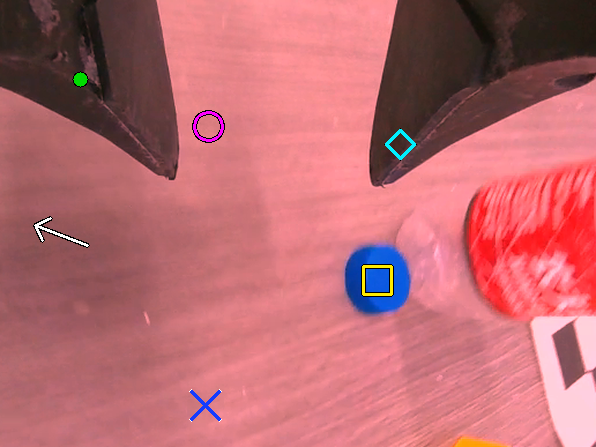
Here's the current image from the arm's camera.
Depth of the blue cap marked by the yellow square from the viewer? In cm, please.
21.4 cm
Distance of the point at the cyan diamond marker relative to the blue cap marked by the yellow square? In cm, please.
10.2 cm
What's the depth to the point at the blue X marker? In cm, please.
17.0 cm
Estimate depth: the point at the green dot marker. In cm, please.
7.4 cm
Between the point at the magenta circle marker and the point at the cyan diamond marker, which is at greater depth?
the point at the magenta circle marker
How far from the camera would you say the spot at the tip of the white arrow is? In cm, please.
14.4 cm
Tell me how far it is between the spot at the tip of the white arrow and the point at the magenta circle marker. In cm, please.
7.2 cm
